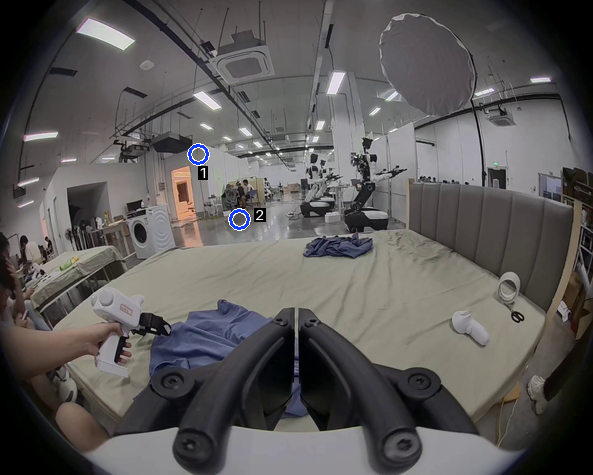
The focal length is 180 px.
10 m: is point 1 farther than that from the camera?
No

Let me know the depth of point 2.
5.17 m

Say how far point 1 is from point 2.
3.96 m

